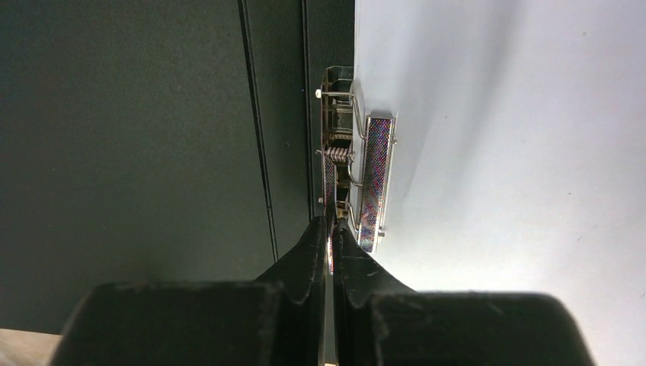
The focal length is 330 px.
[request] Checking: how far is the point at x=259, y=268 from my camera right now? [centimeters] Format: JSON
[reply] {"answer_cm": 17.9}
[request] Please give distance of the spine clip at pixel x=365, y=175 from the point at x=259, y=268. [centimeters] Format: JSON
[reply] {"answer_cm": 8.6}
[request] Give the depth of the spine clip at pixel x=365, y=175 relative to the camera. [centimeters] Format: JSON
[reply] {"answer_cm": 13.2}
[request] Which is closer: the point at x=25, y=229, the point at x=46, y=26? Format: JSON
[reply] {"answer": "point at x=46, y=26"}
